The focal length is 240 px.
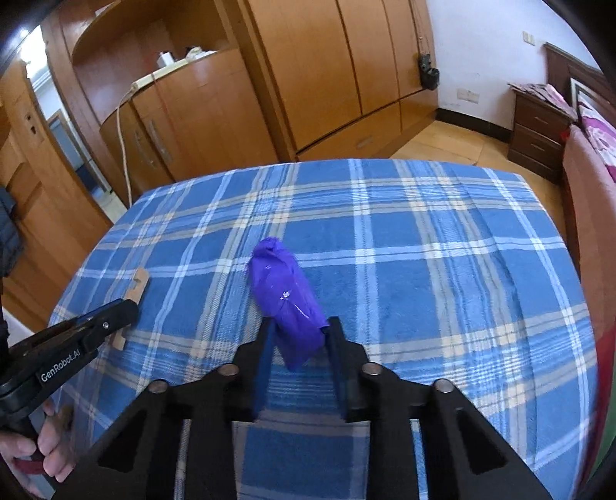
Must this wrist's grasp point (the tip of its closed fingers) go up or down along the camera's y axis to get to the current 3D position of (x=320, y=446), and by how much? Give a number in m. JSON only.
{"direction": "down", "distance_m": 0.052}

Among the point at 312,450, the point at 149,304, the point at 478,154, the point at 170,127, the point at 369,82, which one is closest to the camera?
the point at 312,450

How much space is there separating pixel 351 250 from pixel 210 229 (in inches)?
5.35

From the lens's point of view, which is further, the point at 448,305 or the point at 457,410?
the point at 448,305

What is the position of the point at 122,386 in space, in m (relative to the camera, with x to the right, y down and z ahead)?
(-0.141, 0.096, 0.127)

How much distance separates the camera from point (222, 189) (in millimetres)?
259

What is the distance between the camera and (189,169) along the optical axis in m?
0.629

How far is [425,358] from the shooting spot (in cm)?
10.5

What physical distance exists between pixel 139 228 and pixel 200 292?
7.21 inches

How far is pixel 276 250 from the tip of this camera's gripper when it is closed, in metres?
0.049

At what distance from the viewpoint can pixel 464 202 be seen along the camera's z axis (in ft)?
0.540

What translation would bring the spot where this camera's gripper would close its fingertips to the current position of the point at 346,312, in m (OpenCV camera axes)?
(0.024, -0.008, 0.004)

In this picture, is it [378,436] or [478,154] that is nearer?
[378,436]

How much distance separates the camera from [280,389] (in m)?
0.114

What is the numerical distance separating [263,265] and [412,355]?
97 millimetres

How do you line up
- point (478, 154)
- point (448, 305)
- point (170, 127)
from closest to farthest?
1. point (448, 305)
2. point (170, 127)
3. point (478, 154)

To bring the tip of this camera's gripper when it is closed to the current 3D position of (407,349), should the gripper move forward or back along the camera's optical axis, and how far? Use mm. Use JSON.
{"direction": "back", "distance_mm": 19}

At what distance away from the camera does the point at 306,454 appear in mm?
88

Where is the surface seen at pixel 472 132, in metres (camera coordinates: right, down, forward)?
(1.330, -1.026, 1.300)

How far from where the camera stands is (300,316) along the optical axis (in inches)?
4.51

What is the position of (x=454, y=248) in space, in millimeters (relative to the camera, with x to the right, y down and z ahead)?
(105, -10, 140)

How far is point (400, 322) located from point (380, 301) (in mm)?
18

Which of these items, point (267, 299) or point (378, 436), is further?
point (267, 299)

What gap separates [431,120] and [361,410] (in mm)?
2041

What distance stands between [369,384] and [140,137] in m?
0.802

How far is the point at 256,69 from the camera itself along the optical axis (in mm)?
505

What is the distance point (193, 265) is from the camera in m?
0.189
